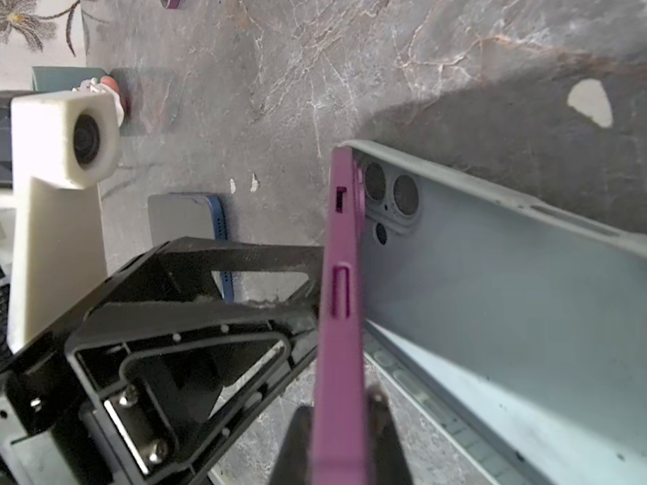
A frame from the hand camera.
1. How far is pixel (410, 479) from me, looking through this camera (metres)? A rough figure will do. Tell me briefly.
About 0.08 m.
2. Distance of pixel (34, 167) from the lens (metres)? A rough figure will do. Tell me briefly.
0.17 m or so.
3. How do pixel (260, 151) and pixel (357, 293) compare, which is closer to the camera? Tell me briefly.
Pixel (357, 293) is closest.
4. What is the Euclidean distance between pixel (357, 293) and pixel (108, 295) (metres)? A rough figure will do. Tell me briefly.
Roughly 0.13 m in a straight line.
